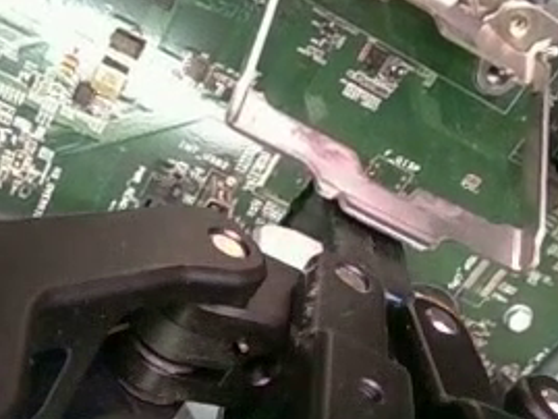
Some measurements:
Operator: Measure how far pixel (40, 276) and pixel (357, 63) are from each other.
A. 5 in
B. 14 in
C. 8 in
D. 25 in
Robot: A
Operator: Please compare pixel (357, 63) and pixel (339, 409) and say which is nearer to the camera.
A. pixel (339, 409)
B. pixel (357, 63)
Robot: A
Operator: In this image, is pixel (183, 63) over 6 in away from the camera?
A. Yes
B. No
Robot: A
